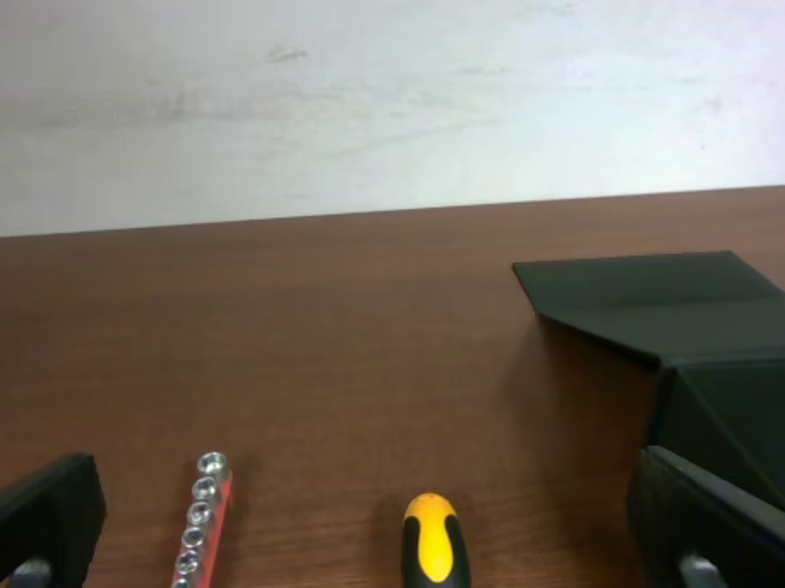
Which direction, left or right, aligns the end effector with the handle?
a: left
b: right
Answer:
b: right
The handle - up or down from the tool axis in the wrist image?
a: down
b: up
Answer:
a: down
How far forward along the gripper's pointing direction does the handle sit relative to the gripper's fingertips?
a: 0.049 metres
b: 0.091 metres
c: 0.014 metres
d: 0.026 metres
Answer:
b: 0.091 metres
